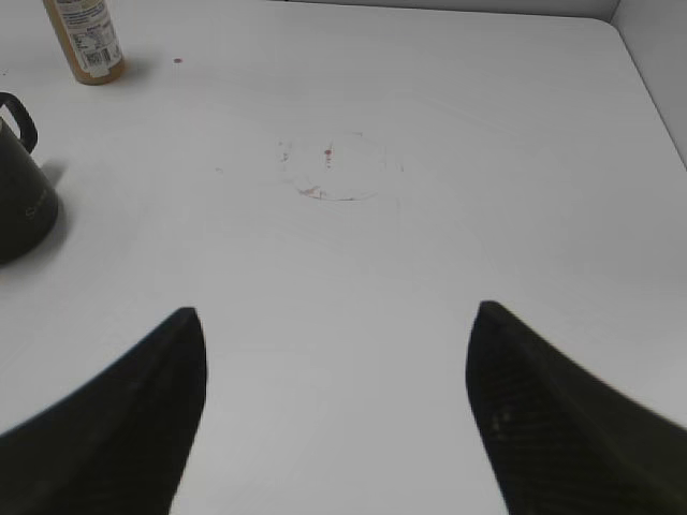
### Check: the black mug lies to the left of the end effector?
Yep.

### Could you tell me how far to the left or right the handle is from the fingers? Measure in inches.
Left: 9.7 inches.

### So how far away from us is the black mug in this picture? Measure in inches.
14.6 inches.

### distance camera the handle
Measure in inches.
16.8 inches.

